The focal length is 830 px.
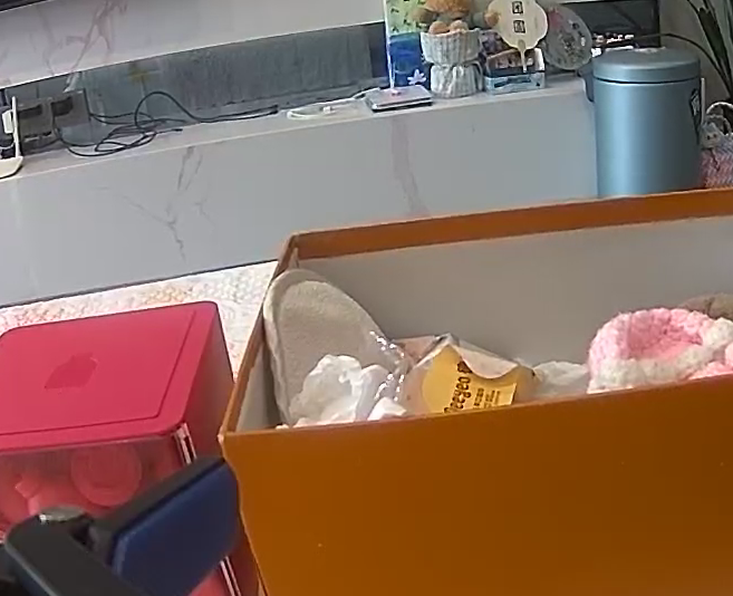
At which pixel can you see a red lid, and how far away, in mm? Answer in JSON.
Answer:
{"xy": [88, 421], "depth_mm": 300}

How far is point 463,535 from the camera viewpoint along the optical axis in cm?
29.3

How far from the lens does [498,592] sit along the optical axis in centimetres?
30.5

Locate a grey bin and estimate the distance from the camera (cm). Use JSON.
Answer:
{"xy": [646, 119], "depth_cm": 169.3}

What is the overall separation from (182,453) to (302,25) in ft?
6.108

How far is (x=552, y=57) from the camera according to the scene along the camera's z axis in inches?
78.56

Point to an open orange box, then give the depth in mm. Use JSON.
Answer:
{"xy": [601, 510], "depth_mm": 287}

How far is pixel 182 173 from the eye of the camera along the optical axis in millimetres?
1863

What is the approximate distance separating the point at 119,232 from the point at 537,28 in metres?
1.119

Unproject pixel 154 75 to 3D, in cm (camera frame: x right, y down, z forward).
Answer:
(-54.8, -55.0, 202.5)

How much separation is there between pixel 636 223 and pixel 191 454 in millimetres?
287

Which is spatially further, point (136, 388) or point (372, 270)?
point (372, 270)

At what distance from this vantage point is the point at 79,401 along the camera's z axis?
31.5cm

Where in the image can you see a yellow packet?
(473, 387)

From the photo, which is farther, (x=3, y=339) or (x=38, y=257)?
(x=38, y=257)

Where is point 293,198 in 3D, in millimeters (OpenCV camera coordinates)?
(-168, -226, 1910)

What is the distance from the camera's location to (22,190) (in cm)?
183.1

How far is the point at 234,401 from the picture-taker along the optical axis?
30.6 centimetres

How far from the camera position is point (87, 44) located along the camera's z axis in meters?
1.966

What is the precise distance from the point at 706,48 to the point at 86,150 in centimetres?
164.5

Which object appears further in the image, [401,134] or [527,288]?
[401,134]
